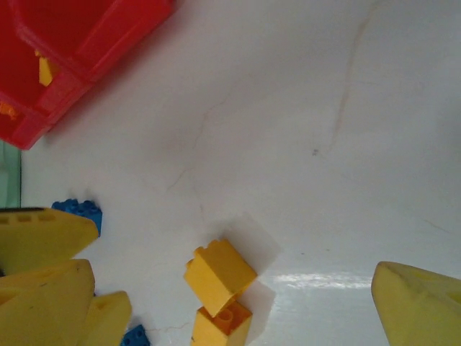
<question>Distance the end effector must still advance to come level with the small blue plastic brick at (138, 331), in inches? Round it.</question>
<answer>5 inches</answer>
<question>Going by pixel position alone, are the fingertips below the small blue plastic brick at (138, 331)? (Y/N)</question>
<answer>N</answer>
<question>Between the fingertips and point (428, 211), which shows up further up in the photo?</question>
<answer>point (428, 211)</answer>
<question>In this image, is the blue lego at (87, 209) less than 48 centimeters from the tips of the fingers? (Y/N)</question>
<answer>Y</answer>
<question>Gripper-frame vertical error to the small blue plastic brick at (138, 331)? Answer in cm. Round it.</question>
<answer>down by 24 centimeters</answer>
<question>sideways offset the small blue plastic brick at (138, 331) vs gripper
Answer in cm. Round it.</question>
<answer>left by 11 centimeters</answer>
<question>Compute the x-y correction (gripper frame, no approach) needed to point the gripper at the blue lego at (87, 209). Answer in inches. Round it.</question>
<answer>left by 7 inches, then down by 5 inches</answer>
